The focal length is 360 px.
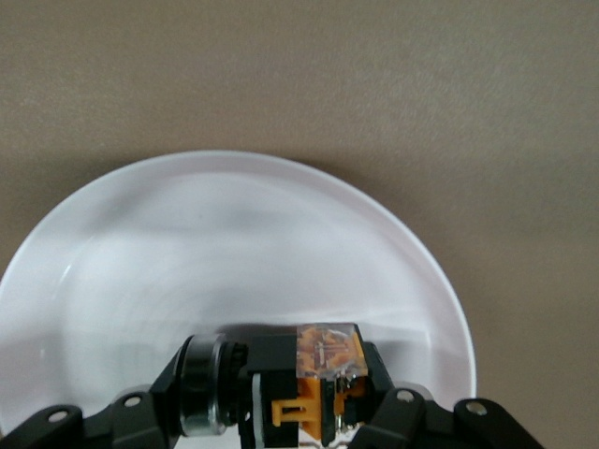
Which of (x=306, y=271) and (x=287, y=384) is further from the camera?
(x=306, y=271)

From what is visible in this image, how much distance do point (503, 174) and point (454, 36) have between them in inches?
2.04

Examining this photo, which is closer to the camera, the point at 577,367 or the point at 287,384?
the point at 287,384

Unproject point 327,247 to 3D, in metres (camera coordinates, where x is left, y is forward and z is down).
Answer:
(-0.009, 0.133, 0.008)

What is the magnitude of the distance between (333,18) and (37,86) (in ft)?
0.366

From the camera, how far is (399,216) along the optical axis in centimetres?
13.7

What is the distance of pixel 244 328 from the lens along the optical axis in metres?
0.144

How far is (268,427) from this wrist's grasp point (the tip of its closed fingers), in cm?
5.0

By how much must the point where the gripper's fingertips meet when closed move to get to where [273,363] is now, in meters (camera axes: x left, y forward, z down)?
(-0.002, -0.047, -0.015)

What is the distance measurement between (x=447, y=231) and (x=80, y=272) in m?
0.143

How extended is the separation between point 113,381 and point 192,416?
0.058 meters

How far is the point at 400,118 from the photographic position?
130 mm

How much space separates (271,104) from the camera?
0.131m

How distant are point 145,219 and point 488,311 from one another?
13.8 centimetres

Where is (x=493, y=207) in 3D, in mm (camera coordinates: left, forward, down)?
(-72, 135, -7)

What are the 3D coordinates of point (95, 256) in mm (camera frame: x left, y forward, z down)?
(79, 139, 12)

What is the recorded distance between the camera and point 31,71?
13.3cm

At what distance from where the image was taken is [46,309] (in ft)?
0.465

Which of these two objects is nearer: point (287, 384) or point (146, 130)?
point (287, 384)

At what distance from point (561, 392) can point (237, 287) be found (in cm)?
14.1

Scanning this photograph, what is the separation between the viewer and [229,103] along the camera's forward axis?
132 millimetres

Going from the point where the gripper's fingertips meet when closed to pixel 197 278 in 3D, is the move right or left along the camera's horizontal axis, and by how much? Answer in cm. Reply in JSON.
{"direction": "left", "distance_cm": 2.9}

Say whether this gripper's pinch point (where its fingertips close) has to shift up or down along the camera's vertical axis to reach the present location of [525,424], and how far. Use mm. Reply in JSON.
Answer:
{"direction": "down", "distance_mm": 25}

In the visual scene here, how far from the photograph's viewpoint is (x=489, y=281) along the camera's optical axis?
0.463 ft

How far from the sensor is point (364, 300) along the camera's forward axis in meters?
0.138
